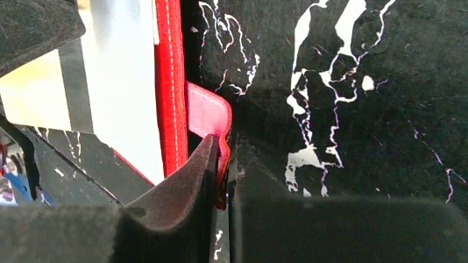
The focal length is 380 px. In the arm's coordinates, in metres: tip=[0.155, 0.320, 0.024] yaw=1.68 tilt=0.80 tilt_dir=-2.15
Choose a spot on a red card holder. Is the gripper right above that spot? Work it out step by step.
Red card holder: pixel (180, 95)
Going straight down, the gripper lands at: (241, 132)
Error right in the picture ~ -0.023 m
Error up in the picture ~ 0.015 m
Picture right, in the arm's axes = (cos(yaw), sin(yaw)) = (cos(1.68), sin(1.68)) = (-0.109, 0.994)
Picture up, in the arm's axes = (-sin(yaw), cos(yaw)) = (-0.994, -0.109)
Move = error right * picture right + error up * picture up = -0.023 * (-0.109, 0.994) + 0.015 * (-0.994, -0.109) = (-0.012, -0.024) m
New position = tip + move = (0.155, 0.320) + (-0.012, -0.024) = (0.143, 0.296) m
Distance to move = sqrt((-0.012)**2 + (-0.024)**2) = 0.027 m
Lined up (within 0.02 m)? 0.027 >= 0.02, so no
